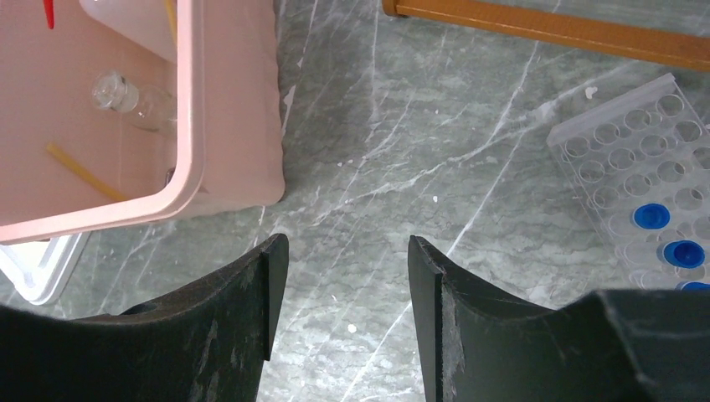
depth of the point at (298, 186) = 34.9 cm
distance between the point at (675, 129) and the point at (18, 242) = 46.1 cm
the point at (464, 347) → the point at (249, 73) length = 29.1 cm
